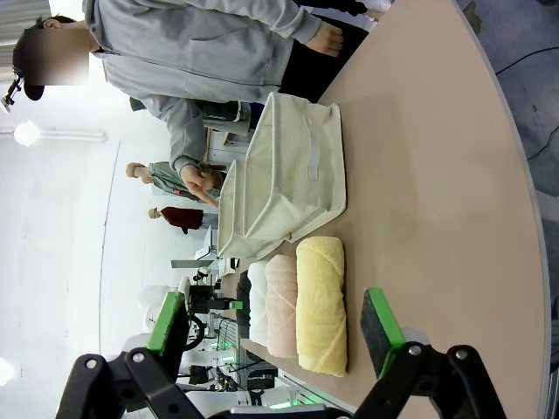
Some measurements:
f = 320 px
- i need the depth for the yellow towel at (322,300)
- The camera is 0.467 meters from the yellow towel at (322,300).
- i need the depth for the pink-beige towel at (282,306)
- The camera is 0.631 meters from the pink-beige towel at (282,306).
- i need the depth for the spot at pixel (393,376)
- The camera is 0.078 meters from the spot at pixel (393,376).
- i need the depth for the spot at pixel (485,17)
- The camera is 1.030 meters from the spot at pixel (485,17).
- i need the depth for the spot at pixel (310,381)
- The camera is 0.583 meters from the spot at pixel (310,381).
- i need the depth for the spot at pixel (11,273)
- The camera is 4.015 meters from the spot at pixel (11,273).
